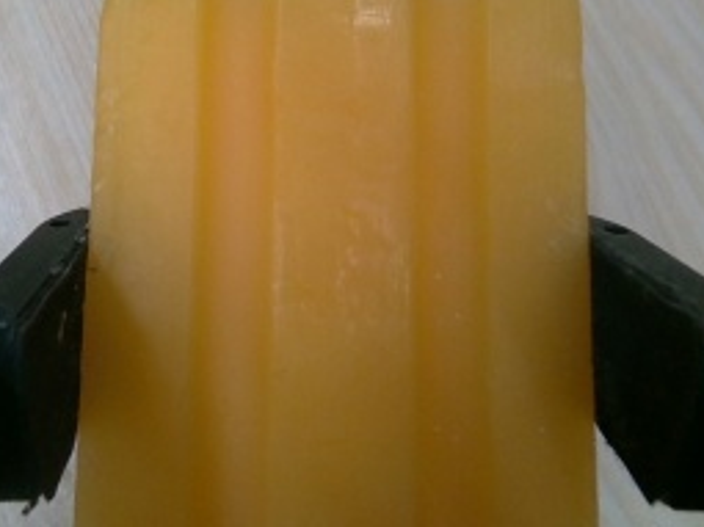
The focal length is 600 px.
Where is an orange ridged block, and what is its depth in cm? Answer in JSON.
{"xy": [338, 368], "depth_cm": 7.8}
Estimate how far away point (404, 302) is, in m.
0.080
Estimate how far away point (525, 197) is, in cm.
8.2
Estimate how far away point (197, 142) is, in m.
0.083
